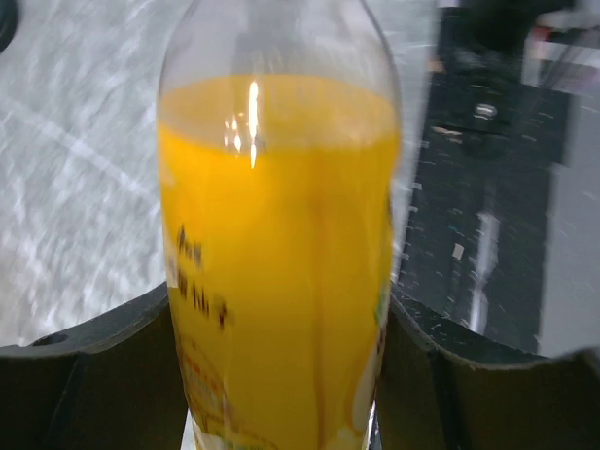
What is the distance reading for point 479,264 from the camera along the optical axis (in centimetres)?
31.2

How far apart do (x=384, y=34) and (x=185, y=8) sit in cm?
19.5

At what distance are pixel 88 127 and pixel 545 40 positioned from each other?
0.425 meters

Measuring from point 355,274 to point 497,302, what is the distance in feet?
0.897

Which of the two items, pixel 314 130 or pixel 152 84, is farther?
pixel 152 84

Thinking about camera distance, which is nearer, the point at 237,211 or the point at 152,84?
the point at 237,211

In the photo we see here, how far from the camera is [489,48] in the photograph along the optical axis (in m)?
0.331

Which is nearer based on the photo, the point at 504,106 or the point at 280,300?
the point at 280,300

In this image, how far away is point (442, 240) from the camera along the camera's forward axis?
319mm

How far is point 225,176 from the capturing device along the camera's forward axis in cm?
7.5

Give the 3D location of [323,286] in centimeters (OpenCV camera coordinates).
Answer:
(0.5, 1.3, 7.9)

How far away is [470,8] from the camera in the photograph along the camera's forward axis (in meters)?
0.329

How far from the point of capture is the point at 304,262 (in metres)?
0.077

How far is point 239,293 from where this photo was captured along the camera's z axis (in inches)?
3.06

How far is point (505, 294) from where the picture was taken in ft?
1.006

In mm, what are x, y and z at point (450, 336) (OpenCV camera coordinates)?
(33, 24, 82)

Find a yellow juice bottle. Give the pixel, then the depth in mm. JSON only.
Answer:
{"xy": [285, 266], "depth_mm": 77}

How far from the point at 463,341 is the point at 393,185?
0.865ft
